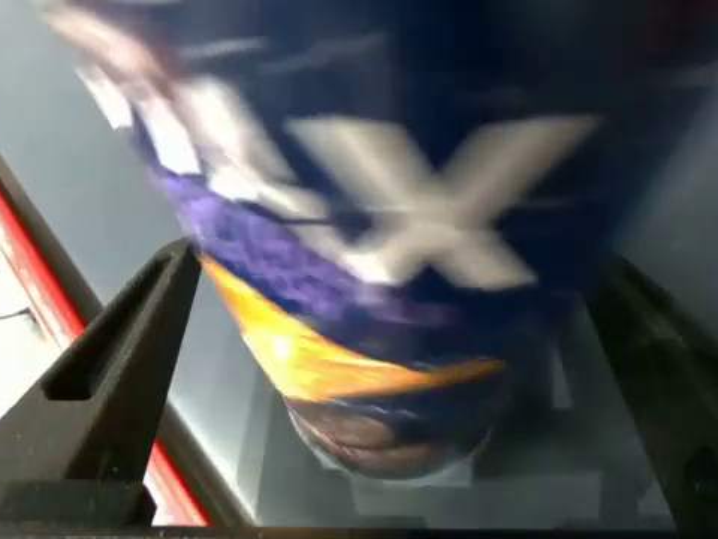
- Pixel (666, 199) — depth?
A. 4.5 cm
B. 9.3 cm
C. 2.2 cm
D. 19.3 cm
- D
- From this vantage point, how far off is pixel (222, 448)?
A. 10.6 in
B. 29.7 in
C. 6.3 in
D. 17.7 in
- C
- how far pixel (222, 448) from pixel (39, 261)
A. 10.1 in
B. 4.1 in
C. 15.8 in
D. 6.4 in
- B
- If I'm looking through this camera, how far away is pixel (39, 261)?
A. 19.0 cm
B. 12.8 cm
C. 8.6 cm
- A
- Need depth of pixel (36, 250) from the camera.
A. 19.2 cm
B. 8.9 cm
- A
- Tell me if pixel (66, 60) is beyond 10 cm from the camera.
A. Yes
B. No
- A
